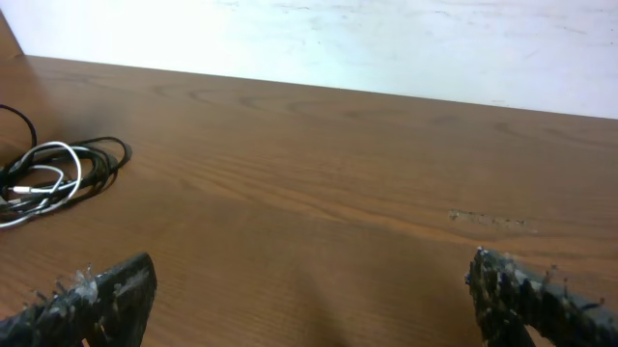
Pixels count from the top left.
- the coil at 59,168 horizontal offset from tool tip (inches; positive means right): -12.6
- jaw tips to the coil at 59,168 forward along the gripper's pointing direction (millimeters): 290
